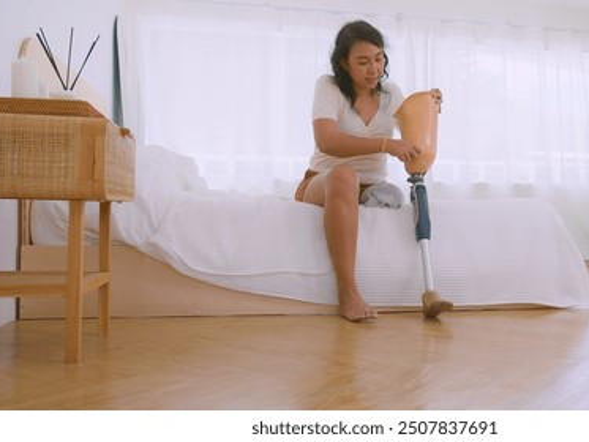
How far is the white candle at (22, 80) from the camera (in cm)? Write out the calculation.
Edge pixels: (24, 57), (24, 97)
Real span ≈ 8.7 cm
Span in pixels = 97 − 57 = 40 px
Focal length ≈ 620 px
Distance from the camera = focal length × real span ÷ span in pixels = 620 × 8.7 ÷ 40 = 134.8 cm
